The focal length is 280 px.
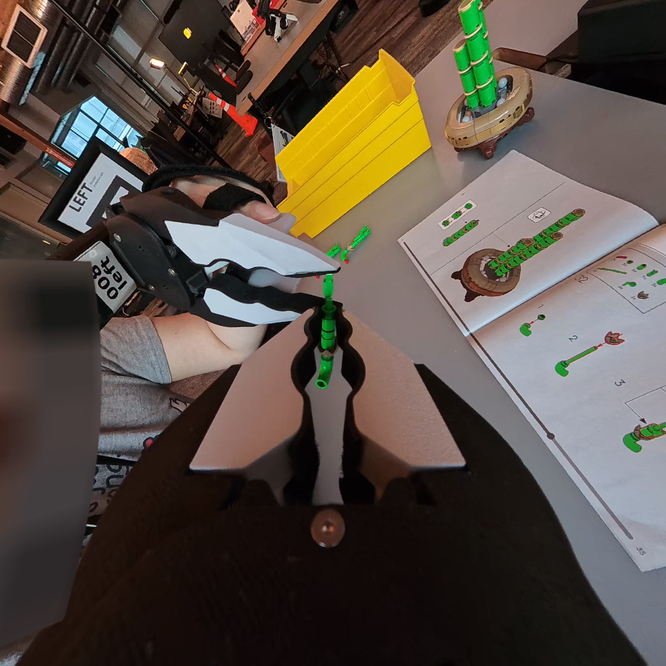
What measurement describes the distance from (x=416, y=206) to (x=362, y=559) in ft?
1.520

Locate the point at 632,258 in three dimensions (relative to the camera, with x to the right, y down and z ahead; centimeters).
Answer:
(24.3, -6.0, 22.7)

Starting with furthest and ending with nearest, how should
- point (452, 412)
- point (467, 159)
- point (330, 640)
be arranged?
point (467, 159) > point (452, 412) > point (330, 640)

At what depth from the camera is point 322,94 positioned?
147.8 cm

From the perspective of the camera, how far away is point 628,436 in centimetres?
19.6

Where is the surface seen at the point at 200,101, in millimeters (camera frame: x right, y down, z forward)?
(-2263, -3959, 4778)

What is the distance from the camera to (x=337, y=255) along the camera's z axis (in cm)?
50.1

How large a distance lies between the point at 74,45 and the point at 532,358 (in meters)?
7.887

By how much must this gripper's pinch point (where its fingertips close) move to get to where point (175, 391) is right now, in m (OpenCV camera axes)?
(-0.283, 0.118, 0.352)

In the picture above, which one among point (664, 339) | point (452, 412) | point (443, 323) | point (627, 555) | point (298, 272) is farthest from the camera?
point (443, 323)

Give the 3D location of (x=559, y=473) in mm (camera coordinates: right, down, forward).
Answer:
(170, 105, 209)

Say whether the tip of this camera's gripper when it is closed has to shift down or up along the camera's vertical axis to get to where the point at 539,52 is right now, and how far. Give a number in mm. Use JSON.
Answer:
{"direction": "up", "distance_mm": 392}

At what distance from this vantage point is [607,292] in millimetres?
230

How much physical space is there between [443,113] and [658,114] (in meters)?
0.298

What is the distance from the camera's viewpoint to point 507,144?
0.370 m

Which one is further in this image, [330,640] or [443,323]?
[443,323]

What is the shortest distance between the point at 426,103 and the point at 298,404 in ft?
2.177

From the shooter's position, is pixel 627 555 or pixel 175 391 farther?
pixel 175 391

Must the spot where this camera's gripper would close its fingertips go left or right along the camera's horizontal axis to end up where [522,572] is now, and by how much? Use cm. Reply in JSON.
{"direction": "right", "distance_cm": 3.2}

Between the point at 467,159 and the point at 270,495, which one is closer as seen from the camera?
the point at 270,495

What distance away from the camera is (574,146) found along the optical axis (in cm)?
31.0

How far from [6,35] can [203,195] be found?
7.335 metres

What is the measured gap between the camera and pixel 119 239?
7.19 inches

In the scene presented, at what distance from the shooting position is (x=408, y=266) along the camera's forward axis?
0.387 m

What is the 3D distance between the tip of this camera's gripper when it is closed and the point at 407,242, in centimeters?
29.9

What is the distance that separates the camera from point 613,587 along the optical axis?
174 millimetres

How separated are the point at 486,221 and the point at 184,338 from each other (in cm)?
43.4
